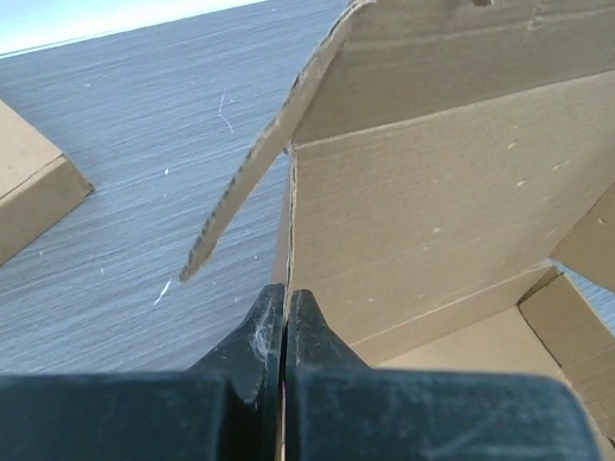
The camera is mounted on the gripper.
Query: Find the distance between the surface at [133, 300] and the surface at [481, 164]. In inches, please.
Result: 11.5
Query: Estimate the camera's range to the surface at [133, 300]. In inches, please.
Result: 14.6
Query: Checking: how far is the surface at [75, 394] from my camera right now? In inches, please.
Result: 1.3
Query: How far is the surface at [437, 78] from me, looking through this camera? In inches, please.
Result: 5.1
